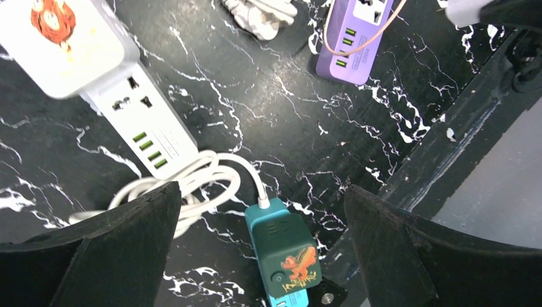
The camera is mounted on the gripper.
### What's the distance from my viewpoint to the white power strip @ <138, 125>?
around 24 centimetres

### What's the depth of the teal power strip @ <261, 213> in this frame?
around 32 centimetres

### Depth to the surface at <101, 135>, please.
around 27 centimetres

### farther from camera: the surface at <394, 142> than the surface at <312, 260>? Write 1 for yes and 0 for no.
1

### Tell me the distance from the camera to the surface at <247, 110>.
around 30 centimetres

### Depth to the surface at <357, 196>, please.
around 13 centimetres

### Range to the surface at <410, 197>?
around 41 centimetres

### The surface at <130, 174> — depth?
around 28 centimetres

